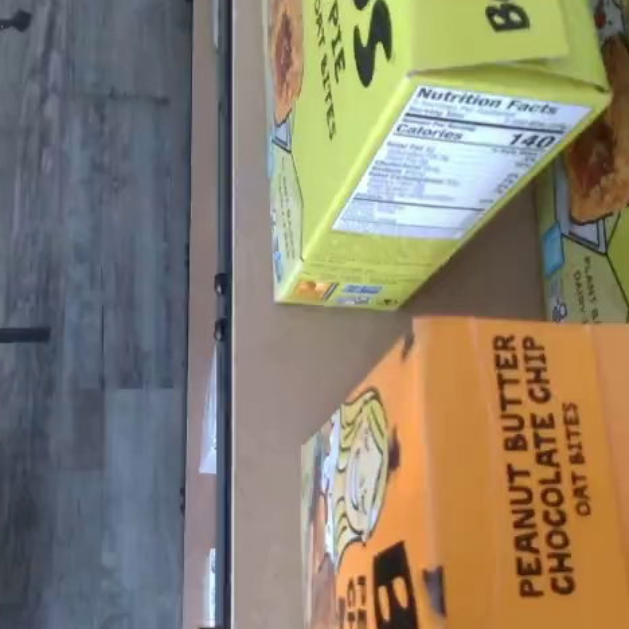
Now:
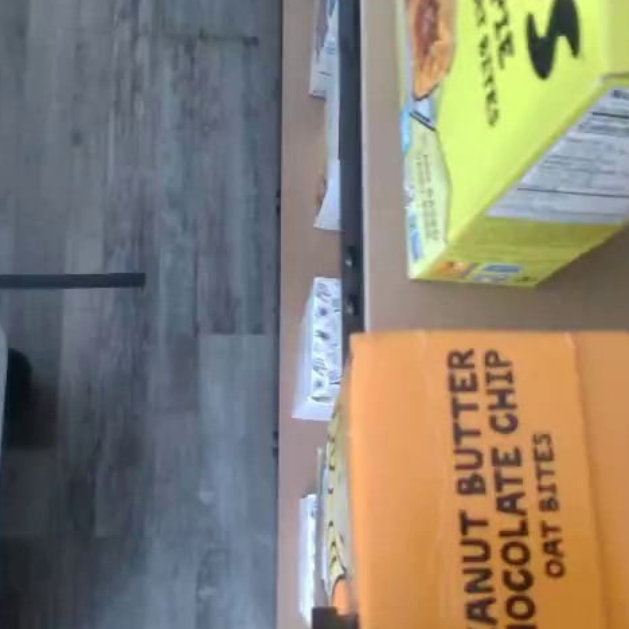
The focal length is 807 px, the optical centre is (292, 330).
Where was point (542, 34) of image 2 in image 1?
[365, 43]
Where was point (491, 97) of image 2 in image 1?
[330, 112]
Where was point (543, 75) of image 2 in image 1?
[367, 83]
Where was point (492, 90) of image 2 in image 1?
[330, 105]
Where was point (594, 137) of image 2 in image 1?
[415, 141]
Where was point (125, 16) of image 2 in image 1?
[35, 75]
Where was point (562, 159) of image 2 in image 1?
[390, 166]
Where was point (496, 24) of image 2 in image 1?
[332, 42]
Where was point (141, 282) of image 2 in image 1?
[45, 337]
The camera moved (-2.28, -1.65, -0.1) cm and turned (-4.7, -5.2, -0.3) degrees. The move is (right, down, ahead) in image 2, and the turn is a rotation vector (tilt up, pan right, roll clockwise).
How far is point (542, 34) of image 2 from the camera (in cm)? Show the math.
In image 1: (365, 43)
Lens distortion: small
Without the rotation = (365, 43) rotated by (4.7, 5.2, 0.3) degrees = (445, -38)
Parallax in x = 445 - 542 = -97 px
Pixels from centre = 445 - 292 = 153 px
Depth = (focal length · move right - pixels from centre · move ahead) / parallax = (807 · (-2.28) - 153 · (-0.1)) / (-97) = (-1839.96 - (-15.3)) / (-97) = -1824.66 / (-97) = 18.8 cm
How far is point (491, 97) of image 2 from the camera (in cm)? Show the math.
In image 1: (330, 112)
Lens distortion: small
Without the rotation = (330, 112) rotated by (4.7, 5.2, 0.3) degrees = (407, 37)
Parallax in x = 407 - 491 = -84 px
Pixels from centre = 407 - 292 = 115 px
Depth = (focal length · move right - pixels from centre · move ahead) / parallax = (807 · (-2.28) - 115 · (-0.1)) / (-84) = (-1839.96 - (-11.5)) / (-84) = -1828.46 / (-84) = 21.8 cm
